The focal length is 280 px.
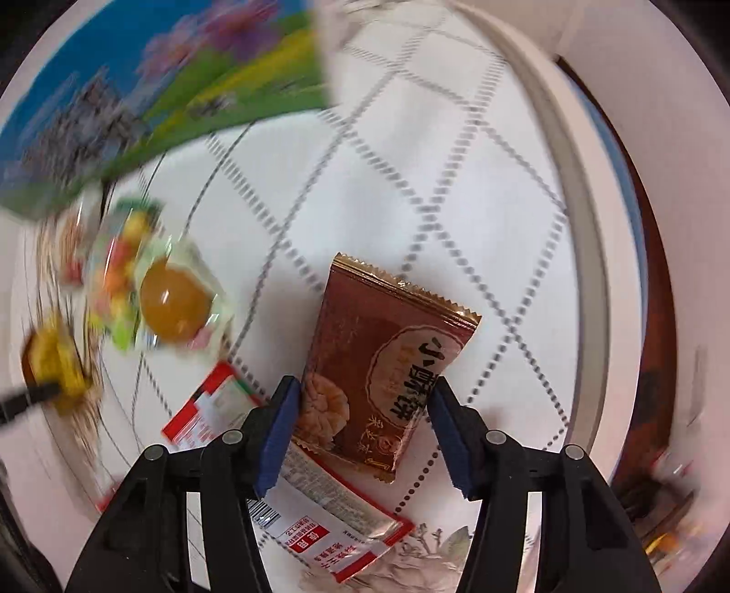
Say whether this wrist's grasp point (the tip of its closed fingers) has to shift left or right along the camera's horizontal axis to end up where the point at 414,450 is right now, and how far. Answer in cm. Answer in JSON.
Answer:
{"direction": "right", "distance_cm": 2.5}

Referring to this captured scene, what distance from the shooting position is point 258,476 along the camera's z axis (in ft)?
0.199

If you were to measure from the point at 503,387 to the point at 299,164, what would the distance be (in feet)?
0.498

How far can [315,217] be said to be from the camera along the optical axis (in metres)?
0.129

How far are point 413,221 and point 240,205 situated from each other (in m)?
0.090

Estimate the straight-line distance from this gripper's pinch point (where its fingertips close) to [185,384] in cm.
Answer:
10.2

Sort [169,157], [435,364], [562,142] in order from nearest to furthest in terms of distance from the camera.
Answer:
1. [435,364]
2. [562,142]
3. [169,157]

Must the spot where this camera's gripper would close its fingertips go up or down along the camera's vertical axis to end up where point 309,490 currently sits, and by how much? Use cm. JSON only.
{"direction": "down", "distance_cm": 5.8}

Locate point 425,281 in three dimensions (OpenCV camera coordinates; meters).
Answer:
(0.028, -0.012, 0.123)

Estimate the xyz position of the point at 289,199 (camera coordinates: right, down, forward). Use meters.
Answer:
(-0.037, -0.055, 0.131)

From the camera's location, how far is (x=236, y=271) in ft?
0.428

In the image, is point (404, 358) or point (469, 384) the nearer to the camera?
point (404, 358)

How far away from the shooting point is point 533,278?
0.119m

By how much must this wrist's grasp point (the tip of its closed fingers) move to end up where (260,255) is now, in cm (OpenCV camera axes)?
(-5.1, -6.3, 0.1)

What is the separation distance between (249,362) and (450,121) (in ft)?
0.546

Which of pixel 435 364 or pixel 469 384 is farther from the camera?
pixel 469 384

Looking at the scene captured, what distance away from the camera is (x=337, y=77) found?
136 millimetres

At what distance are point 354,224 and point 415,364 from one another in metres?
0.070

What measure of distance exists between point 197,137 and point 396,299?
174 millimetres

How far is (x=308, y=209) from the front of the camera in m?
0.130

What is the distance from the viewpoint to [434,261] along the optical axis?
123mm

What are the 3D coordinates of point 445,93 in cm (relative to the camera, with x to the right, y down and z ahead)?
(4.9, -12.9, 12.7)

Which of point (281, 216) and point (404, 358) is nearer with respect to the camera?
point (404, 358)

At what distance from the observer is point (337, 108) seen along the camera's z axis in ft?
0.448

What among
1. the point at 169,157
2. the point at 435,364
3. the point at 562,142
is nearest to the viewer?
the point at 435,364

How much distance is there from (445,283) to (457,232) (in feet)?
0.081

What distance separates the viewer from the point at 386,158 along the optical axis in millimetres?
129
